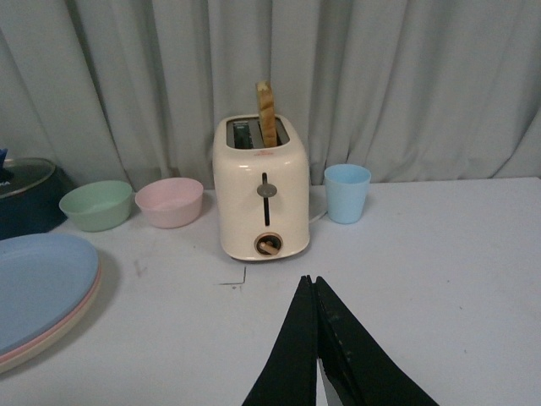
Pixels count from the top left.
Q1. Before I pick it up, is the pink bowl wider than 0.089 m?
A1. Yep

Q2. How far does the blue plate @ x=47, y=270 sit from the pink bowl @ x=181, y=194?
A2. Around 0.250 m

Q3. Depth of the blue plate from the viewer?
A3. Around 0.481 m

